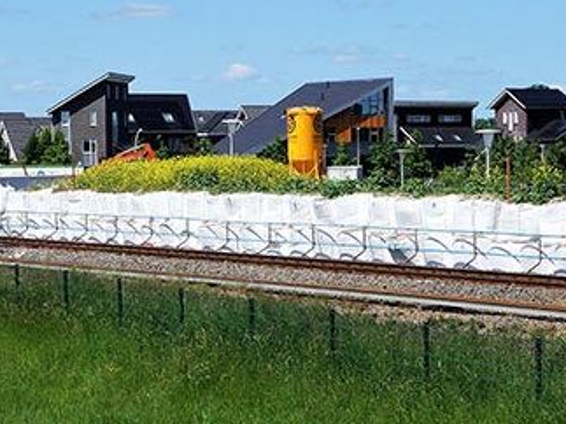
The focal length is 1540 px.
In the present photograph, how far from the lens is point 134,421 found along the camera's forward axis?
804 inches

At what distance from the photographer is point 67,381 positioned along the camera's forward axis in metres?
22.8

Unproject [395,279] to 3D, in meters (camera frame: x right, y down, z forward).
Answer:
(2.48, 1.49, 34.04)

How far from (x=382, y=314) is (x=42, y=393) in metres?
9.06

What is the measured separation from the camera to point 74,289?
28432 millimetres

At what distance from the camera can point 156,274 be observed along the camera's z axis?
38.1 metres

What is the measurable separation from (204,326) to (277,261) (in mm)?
13549

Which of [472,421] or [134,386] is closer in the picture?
[472,421]

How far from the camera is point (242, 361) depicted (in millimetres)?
21669

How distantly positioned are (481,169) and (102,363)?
4000cm

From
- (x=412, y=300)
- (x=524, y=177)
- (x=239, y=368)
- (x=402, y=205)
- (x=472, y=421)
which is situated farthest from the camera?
(x=524, y=177)

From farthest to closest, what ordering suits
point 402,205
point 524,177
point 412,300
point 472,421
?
point 524,177 → point 402,205 → point 412,300 → point 472,421

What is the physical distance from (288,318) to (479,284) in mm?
9479

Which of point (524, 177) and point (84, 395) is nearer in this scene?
point (84, 395)

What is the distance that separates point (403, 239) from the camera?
3861cm

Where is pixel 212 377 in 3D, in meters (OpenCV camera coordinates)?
(-0.98, 2.31, 21.34)

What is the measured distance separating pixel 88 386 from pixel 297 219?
2106 cm

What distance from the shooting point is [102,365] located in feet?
75.7

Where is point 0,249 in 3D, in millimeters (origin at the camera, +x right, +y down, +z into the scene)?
(-8631, 1151, 46861)

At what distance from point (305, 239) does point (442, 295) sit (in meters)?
9.99

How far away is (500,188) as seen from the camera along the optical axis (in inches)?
1633

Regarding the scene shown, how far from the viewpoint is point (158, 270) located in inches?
1538

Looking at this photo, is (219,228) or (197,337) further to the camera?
(219,228)
